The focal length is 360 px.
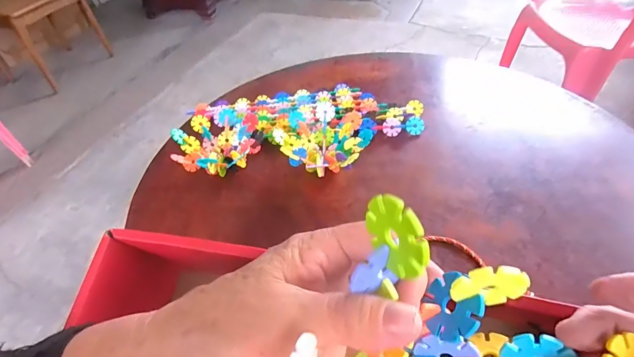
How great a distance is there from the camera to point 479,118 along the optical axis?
0.67m

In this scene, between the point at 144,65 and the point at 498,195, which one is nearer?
the point at 498,195

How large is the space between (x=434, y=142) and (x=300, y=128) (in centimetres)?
22.9

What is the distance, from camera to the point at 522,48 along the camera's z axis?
5.305 feet

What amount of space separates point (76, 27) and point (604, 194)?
8.615ft

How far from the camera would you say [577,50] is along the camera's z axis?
1.07 m

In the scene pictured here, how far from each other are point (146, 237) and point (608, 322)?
10.85 inches

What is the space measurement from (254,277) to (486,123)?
2.000 feet

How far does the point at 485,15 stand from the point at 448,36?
0.35 metres

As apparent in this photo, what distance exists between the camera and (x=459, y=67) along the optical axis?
31.12 inches

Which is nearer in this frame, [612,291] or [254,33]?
[612,291]

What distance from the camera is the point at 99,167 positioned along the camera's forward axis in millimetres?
1446

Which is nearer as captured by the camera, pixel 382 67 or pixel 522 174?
pixel 522 174

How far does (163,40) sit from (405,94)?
177.5 centimetres

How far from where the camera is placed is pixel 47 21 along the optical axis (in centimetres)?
195.4

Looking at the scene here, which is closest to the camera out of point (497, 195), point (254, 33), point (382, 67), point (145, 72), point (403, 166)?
point (497, 195)

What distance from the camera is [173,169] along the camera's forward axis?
613 mm

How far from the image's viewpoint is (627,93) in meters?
1.42

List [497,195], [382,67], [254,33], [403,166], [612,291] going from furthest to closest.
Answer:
[254,33], [382,67], [403,166], [497,195], [612,291]

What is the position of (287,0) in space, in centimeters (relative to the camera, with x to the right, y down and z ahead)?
(-19.2, -113.7, 237.1)

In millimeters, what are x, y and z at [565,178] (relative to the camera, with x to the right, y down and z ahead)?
(363, 0, 547)

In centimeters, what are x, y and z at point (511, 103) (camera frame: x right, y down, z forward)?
(36.5, -14.1, 70.2)

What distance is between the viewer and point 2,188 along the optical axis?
1346 millimetres
